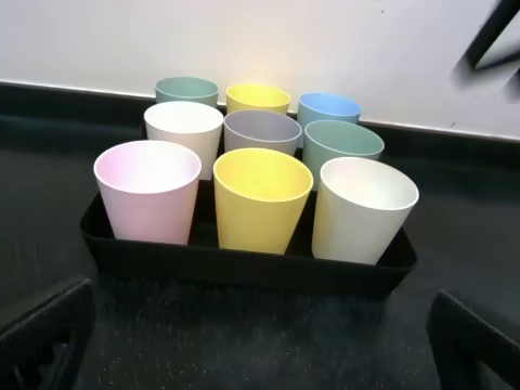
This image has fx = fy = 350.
The pink cup @ 146,169 is where the yellow cup @ 264,180 has to end up. Which way does it move, left or right?
(A) right
(B) left
(B) left
Is the green cup @ 176,88 closer to the camera than the yellow cup @ 264,180? Choose closer if so, farther if not.
(A) closer
(B) farther
(B) farther
Taking the green cup @ 176,88 as the reference, is the pink cup @ 146,169 closer or farther from the camera's point of view?
(A) farther
(B) closer
(B) closer
To get to the tray @ 129,259, which way along the depth axis does the green cup @ 176,88 move, closer to the camera or farther from it?
(A) farther
(B) closer
(B) closer
